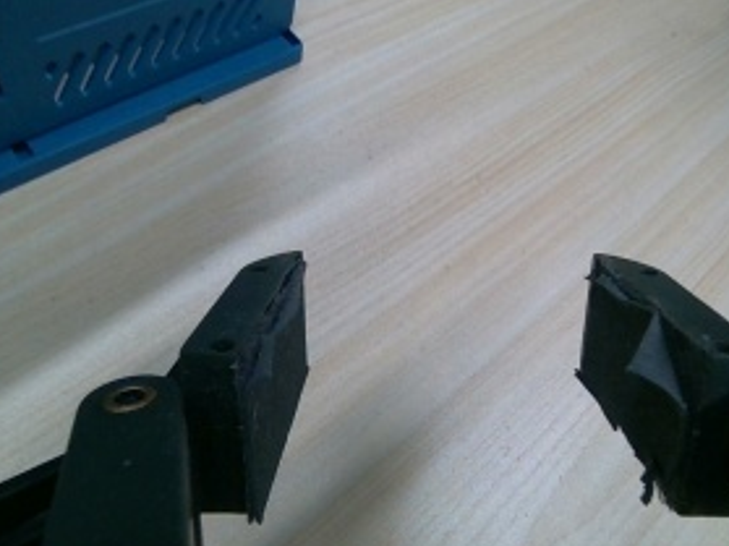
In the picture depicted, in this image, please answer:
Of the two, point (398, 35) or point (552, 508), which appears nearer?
point (552, 508)

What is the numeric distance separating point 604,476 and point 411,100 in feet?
0.416

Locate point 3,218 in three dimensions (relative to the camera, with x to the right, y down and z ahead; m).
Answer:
(-0.085, -0.013, 0.139)

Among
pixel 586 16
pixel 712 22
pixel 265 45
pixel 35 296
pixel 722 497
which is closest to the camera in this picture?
pixel 722 497

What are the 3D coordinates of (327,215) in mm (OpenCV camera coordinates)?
(-10, -16, 160)

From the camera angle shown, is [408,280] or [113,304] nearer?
[113,304]

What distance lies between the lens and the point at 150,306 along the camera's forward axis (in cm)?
13.7

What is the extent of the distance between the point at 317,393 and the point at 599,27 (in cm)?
19.5

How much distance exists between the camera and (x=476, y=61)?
0.664 feet

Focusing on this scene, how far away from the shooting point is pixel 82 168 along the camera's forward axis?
0.149m

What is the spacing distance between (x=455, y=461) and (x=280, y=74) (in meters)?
0.125

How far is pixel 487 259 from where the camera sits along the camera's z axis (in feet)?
0.541

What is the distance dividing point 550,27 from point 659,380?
0.617ft

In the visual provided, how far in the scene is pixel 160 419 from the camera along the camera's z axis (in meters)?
0.066

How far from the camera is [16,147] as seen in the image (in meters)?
0.141

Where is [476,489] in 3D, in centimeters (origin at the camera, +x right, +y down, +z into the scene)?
(2.7, 5.2, 13.5)

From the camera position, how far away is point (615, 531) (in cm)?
13.7

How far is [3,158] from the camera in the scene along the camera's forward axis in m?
0.139

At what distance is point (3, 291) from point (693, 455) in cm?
13.9

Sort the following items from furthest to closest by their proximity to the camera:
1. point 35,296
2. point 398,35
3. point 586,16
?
point 586,16 → point 398,35 → point 35,296

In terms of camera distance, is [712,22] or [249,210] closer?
[249,210]

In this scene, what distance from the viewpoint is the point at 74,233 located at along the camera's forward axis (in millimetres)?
141

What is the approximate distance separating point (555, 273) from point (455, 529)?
3.14 inches
